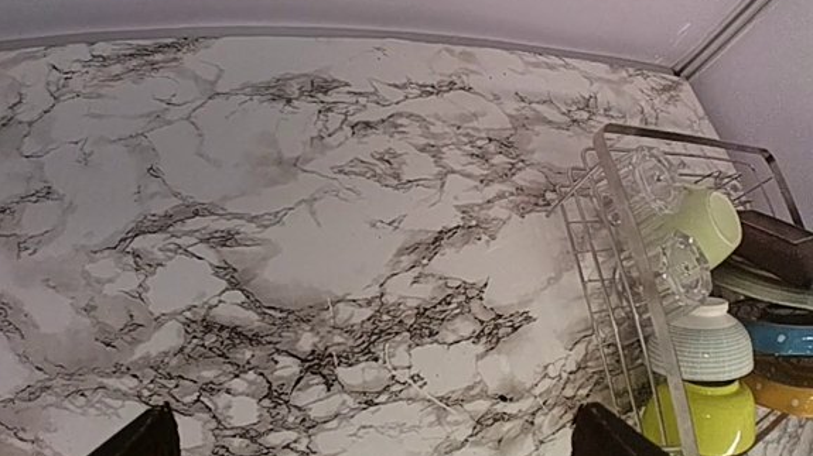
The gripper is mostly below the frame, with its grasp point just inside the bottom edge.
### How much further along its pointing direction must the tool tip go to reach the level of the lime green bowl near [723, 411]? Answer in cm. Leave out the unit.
12.1

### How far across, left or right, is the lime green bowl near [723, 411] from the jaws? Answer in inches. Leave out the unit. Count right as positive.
10.9

